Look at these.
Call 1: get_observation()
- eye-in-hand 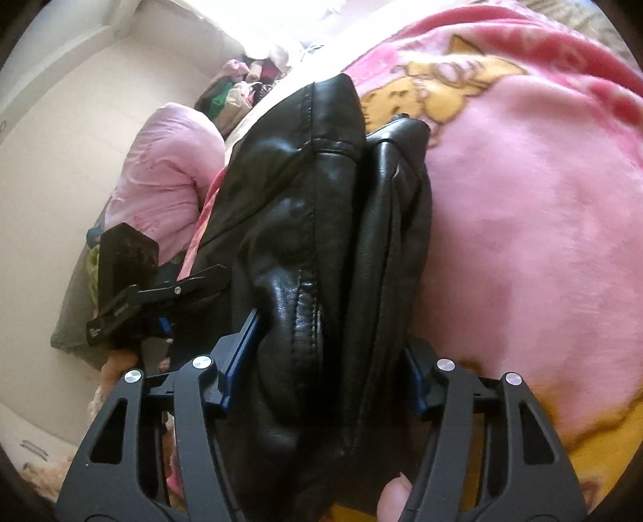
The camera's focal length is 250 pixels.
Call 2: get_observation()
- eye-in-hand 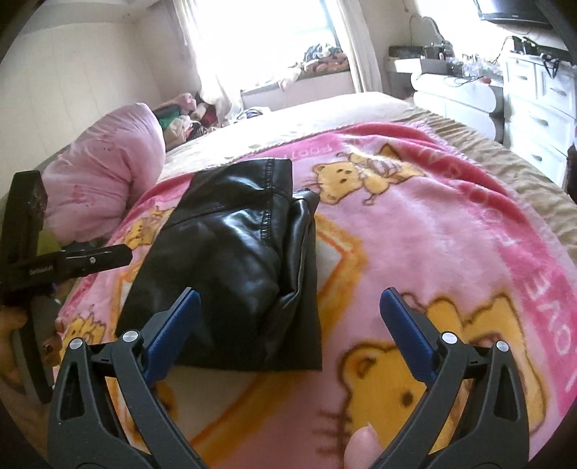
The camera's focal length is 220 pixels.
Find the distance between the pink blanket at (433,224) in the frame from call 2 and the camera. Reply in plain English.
24 cm from the camera.
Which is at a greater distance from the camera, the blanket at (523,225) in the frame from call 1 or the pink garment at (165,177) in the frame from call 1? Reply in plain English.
The pink garment sits farther back.
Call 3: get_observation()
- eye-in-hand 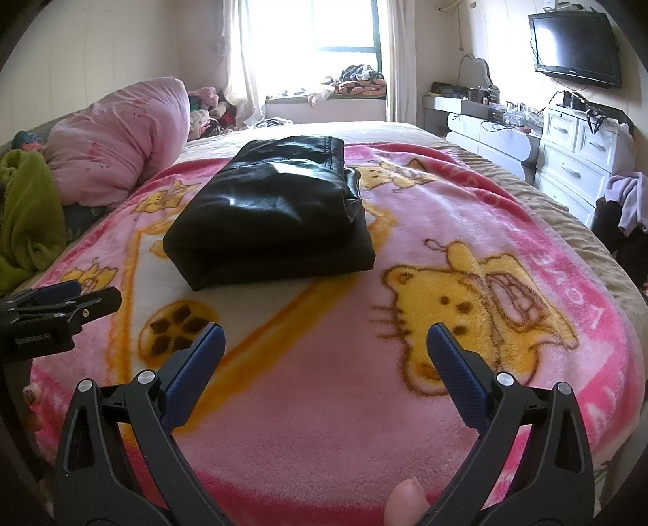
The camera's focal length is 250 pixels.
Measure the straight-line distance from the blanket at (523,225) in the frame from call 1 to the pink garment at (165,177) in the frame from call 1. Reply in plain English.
Somewhere around 92 cm.
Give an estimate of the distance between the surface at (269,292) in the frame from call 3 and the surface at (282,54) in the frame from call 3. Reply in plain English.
I'd say 328 cm.
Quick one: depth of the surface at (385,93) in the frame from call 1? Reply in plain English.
Somewhere near 27 cm.
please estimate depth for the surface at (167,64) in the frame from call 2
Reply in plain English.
It's roughly 200 cm from the lens.
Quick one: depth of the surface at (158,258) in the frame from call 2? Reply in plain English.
Roughly 21 cm.
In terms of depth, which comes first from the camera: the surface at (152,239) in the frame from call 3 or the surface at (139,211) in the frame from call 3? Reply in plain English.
The surface at (152,239) in the frame from call 3, by the look of it.
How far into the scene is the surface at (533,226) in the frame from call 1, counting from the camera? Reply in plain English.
9 cm or so.
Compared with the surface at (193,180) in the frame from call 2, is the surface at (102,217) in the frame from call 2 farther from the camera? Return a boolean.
true
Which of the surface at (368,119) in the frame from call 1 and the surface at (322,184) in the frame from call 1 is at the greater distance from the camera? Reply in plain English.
That's the surface at (368,119) in the frame from call 1.
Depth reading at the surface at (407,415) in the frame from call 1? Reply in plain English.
Somewhere near 10 cm.
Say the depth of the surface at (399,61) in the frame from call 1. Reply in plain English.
The depth is 29 cm.
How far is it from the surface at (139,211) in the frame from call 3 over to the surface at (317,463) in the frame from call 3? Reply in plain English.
Around 65 cm.
